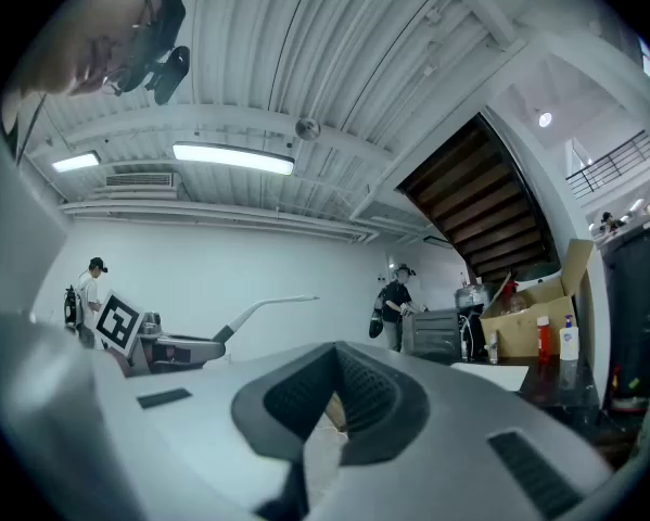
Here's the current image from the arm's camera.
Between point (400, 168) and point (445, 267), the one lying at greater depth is point (445, 267).
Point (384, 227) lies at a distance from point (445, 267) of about 2.64 m.
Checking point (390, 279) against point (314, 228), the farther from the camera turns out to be point (390, 279).
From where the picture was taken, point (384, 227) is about 2.91 m away.
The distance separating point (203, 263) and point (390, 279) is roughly 3.33 m.
